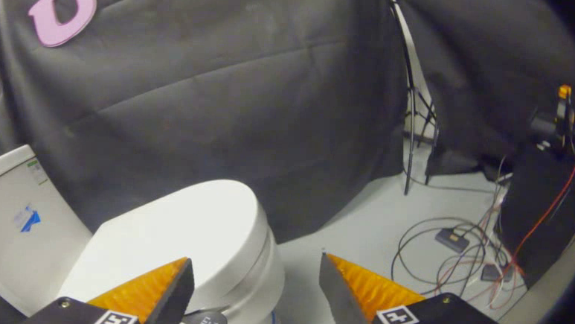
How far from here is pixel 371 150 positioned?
0.869m

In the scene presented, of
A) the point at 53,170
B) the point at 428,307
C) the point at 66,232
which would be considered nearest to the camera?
the point at 428,307

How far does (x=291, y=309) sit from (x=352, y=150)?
23.37 inches

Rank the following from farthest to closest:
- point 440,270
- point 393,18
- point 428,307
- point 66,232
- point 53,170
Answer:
1. point 393,18
2. point 53,170
3. point 440,270
4. point 66,232
5. point 428,307

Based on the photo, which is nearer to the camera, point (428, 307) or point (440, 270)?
point (428, 307)

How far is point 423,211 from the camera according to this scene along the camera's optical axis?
75.0 centimetres

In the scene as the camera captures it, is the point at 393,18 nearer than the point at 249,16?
No

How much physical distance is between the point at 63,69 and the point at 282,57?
70.5cm

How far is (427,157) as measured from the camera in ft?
3.444

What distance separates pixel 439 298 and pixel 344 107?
730 millimetres

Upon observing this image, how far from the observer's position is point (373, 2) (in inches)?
25.32

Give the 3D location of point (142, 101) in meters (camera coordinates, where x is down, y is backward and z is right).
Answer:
(-0.203, -0.587, -0.406)

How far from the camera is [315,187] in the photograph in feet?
2.679

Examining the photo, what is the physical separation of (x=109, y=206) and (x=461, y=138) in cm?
139.3

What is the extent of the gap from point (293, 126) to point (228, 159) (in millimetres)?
221

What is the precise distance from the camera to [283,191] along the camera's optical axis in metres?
0.792

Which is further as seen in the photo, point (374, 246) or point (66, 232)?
point (374, 246)

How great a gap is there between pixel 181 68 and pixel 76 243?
59.8 cm

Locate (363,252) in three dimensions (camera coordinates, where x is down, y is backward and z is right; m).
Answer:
(0.301, -0.656, 0.232)

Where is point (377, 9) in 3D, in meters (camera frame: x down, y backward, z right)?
(-0.616, -0.658, 0.340)

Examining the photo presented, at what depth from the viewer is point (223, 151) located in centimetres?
69.3

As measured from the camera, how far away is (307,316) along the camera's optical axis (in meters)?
0.469

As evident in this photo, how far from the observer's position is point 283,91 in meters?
0.672
